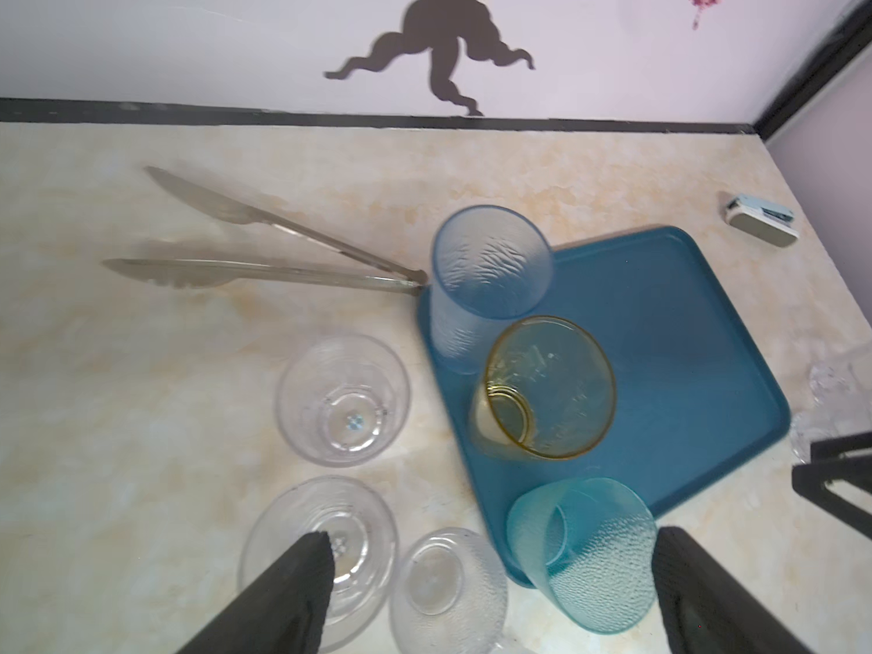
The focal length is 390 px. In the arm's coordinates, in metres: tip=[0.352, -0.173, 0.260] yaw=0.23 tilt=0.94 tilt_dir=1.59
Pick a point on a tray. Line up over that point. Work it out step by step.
Tray: pixel (702, 410)
Going straight down, the gripper lands at: (408, 538)
Offset right in the image ~ 0.309 m
Offset up in the image ~ 0.115 m
Image right, in the arm's axes = (cos(yaw), sin(yaw)) = (cos(0.23), sin(0.23)) = (0.974, 0.228)
Image up, in the arm's axes = (-sin(yaw), cos(yaw)) = (-0.228, 0.974)
Move = offset right * image right + offset up * image up = 0.309 * (0.974, 0.228) + 0.115 * (-0.228, 0.974) = (0.275, 0.182) m
Goal = tip + move = (0.352, -0.173) + (0.275, 0.182) = (0.627, 0.009) m
Distance to move = sqrt(0.275**2 + 0.182**2) = 0.330 m
Lined up to begin with (within 0.02 m)? 0.330 >= 0.02, so no
